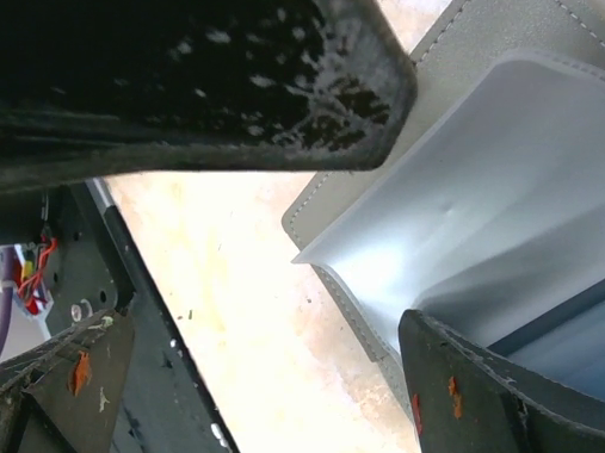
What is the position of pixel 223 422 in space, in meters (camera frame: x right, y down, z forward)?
(-0.035, 0.087, 0.222)

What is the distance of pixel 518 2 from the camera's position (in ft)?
0.420

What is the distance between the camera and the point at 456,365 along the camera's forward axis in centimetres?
10.8

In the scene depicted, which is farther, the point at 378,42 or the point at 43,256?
the point at 43,256

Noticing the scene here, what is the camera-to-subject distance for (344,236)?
15.0 centimetres

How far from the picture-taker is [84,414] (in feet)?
0.372

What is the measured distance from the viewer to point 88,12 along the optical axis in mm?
42

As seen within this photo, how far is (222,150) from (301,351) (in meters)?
0.144

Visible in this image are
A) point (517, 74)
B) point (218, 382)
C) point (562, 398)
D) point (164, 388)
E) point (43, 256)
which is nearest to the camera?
point (562, 398)

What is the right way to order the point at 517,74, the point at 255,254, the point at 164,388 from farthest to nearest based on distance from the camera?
the point at 164,388 → the point at 255,254 → the point at 517,74

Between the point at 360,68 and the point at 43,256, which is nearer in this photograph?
the point at 360,68

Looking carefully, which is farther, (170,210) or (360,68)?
(170,210)

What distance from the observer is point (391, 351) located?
6.35 inches

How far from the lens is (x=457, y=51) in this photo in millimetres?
138

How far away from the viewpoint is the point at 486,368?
0.100 meters

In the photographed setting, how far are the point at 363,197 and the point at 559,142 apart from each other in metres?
0.049

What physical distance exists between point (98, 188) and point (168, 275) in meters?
0.074

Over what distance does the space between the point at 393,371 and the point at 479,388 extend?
0.068 meters

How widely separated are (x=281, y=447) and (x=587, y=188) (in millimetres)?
145

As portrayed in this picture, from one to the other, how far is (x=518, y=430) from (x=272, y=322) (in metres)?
0.124

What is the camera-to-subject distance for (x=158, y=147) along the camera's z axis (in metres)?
0.052

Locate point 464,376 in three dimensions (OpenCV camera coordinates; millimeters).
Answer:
(32, 30, 103)

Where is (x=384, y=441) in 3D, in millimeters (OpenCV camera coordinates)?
(27, 70, 166)
